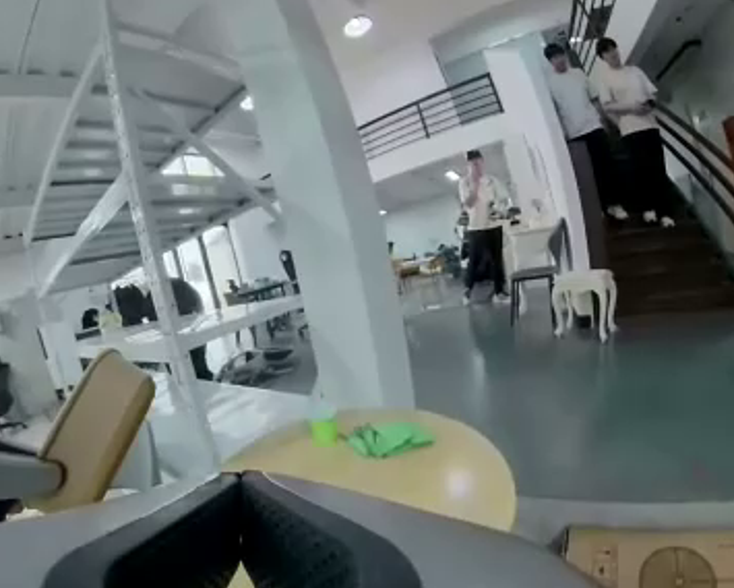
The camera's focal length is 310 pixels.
[request] What's the distance from my viewpoint to the table @ (443, 462)? Use a full sentence.
[reply] The photo places the table @ (443, 462) at a depth of 0.574 meters.
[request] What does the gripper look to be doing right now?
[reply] It looks to be approaching the round table with an open, empty gripper, possibly to handle the green cloth.
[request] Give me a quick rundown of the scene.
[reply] It's a bright indoor workspace with a grey-green floor, white metal shelving on the left and a staircase on the right. A round light wood table sits just ahead of the gripper with some bright green items on it. There are people standing further back and on the stairs.
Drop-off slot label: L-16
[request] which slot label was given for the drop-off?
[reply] L-16
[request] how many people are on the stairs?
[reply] Two
